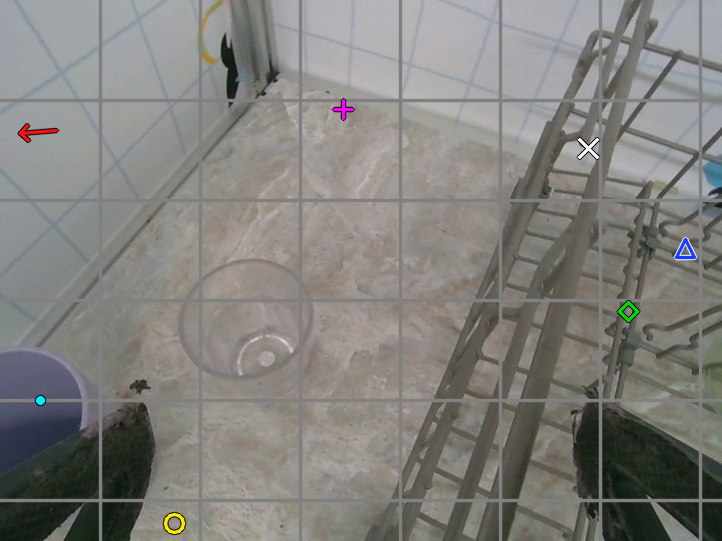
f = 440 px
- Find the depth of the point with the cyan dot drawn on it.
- That's 26.0 centimetres.
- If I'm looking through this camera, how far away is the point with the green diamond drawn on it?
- The camera is 38.8 centimetres from the point with the green diamond drawn on it.
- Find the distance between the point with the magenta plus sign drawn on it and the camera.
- It's 51.5 centimetres away.
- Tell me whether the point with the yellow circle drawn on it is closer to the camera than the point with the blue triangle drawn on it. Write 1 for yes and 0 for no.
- 1
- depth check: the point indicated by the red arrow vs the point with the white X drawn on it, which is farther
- The point with the white X drawn on it, I'd say.
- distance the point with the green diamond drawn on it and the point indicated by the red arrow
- Around 51.8 centimetres, point to point.
